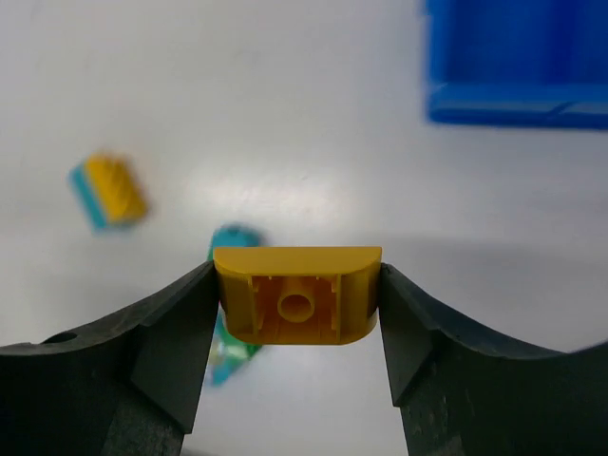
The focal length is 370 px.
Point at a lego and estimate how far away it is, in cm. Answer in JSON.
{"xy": [286, 294], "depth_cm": 12.4}
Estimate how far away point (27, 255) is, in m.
0.400
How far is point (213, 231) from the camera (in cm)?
35.0
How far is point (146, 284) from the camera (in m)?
0.368
